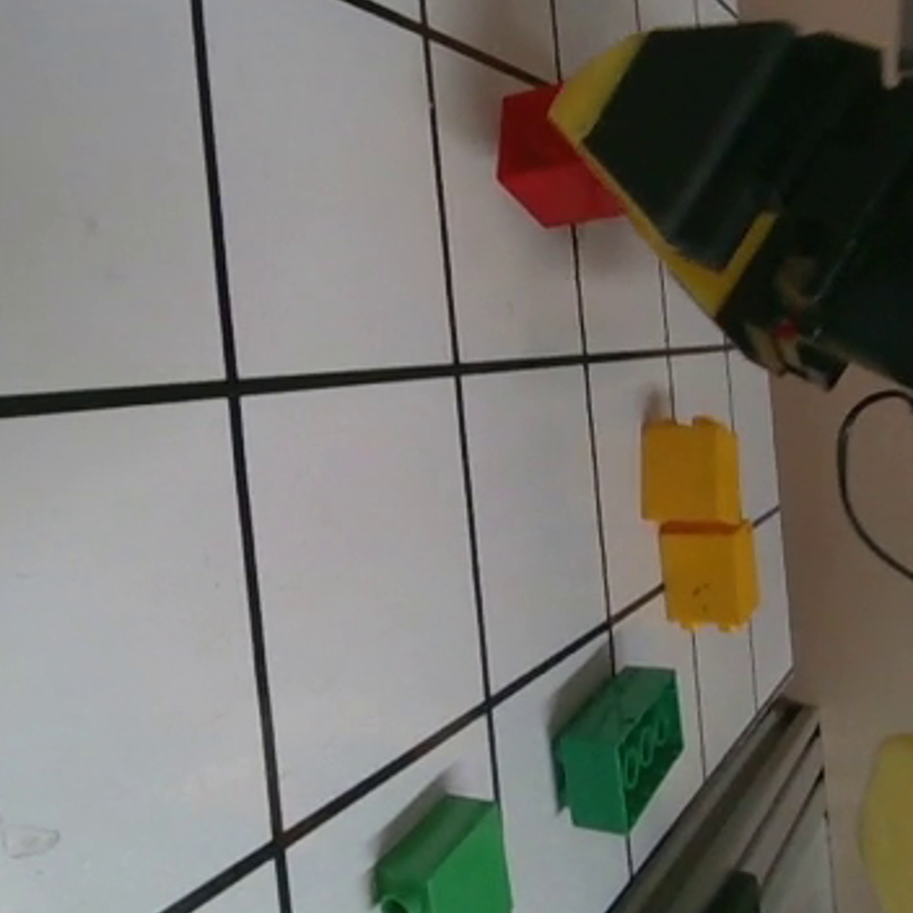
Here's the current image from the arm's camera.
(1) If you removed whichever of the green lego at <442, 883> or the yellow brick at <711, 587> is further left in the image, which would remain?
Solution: the yellow brick
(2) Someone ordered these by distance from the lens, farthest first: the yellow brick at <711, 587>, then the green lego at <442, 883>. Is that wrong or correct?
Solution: correct
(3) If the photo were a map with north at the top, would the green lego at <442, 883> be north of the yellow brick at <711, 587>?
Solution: no
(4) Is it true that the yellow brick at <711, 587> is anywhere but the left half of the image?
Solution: yes
